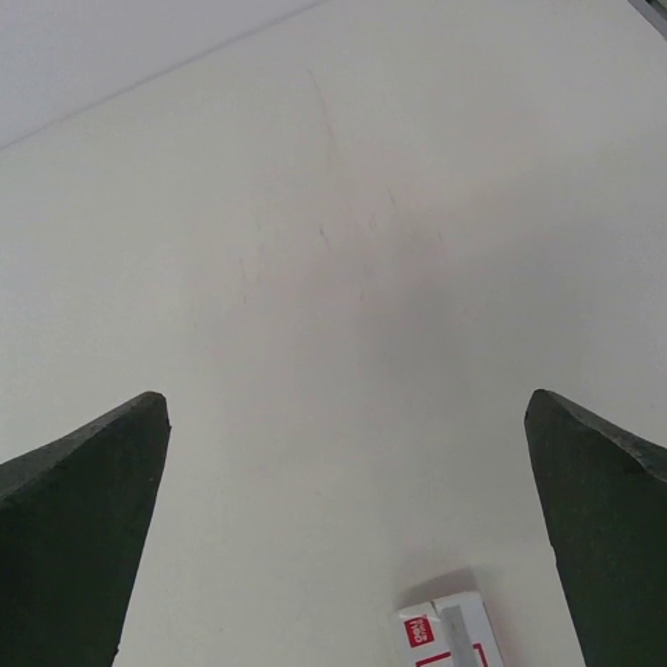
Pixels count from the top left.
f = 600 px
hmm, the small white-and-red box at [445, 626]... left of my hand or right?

From what I can see, right.

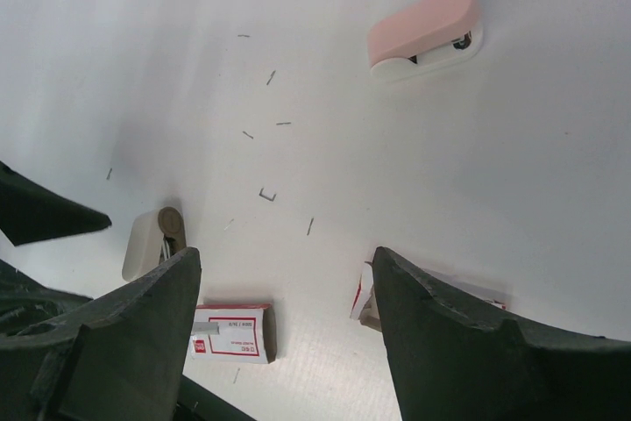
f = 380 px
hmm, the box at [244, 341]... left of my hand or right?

From what I can see, left.

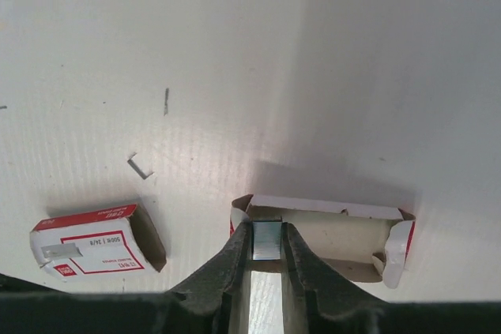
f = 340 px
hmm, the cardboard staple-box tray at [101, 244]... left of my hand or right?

From what I can see, left.

